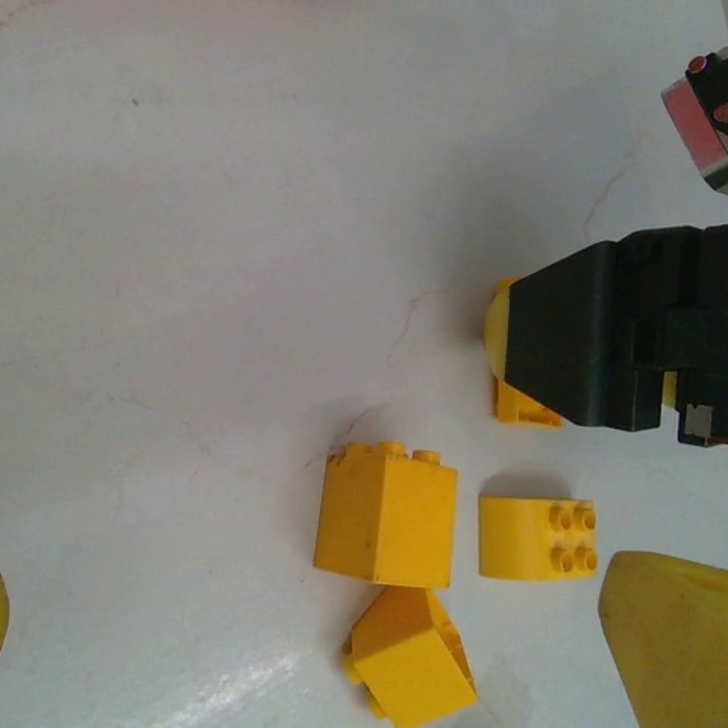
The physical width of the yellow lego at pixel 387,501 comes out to 4 centimeters.
